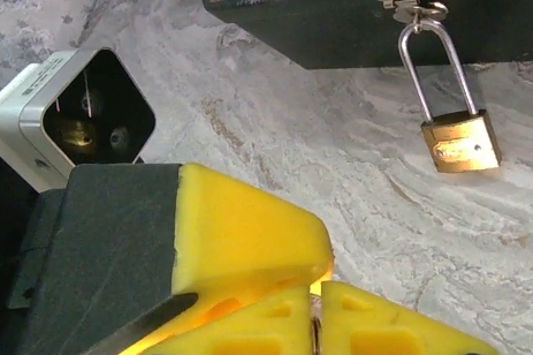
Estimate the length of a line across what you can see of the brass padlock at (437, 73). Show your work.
Physical span: about 7.2 cm
Endpoints: (419, 18), (470, 170)
Apparent span = sqrt((470 - 419)^2 + (170 - 18)^2) = 160 px
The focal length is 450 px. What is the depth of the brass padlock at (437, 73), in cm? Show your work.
Distance = focal length * physical span / apparent span = 450 * 7.2 / 160 = 20.2 cm
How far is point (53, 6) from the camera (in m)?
0.599
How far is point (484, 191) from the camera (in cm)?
20.8
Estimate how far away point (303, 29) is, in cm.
23.4
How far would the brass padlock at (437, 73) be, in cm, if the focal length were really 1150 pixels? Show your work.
Distance = focal length * physical span / apparent span = 1150 * 7.2 / 160 = 51.8 cm
